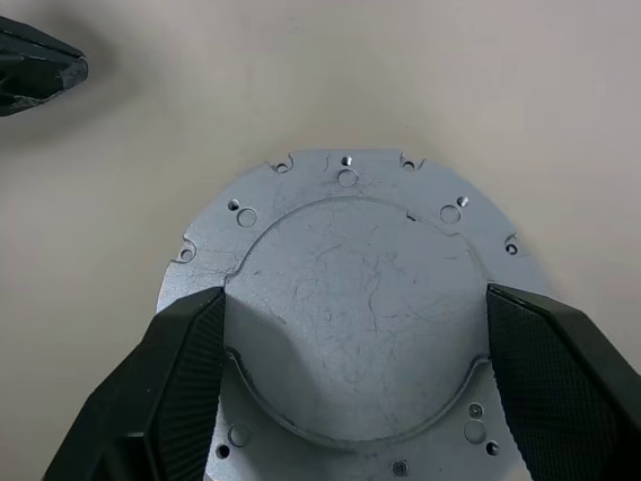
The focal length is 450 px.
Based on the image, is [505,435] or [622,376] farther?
[505,435]

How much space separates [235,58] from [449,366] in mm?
124

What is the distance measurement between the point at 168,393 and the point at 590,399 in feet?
0.194

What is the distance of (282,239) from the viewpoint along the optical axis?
0.322ft

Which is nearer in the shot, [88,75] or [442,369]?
[442,369]

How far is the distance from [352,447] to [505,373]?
3.3 centimetres

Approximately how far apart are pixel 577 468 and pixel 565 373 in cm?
1.3

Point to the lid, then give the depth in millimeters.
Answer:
[357,321], 92 millimeters

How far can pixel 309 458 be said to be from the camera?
8.6 cm

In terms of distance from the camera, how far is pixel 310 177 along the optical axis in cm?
10.4

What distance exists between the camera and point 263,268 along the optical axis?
0.096 m

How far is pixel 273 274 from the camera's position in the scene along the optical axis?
0.096 m

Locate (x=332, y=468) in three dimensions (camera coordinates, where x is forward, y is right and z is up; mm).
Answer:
(86, 2, -45)

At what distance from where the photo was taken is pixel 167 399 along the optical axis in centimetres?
6.0

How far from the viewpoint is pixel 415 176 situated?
105 mm

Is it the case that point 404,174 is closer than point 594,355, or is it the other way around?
point 594,355

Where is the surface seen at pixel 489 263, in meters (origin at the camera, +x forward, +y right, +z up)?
(0.100, 0.038, -0.005)

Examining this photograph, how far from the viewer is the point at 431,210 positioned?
0.103m
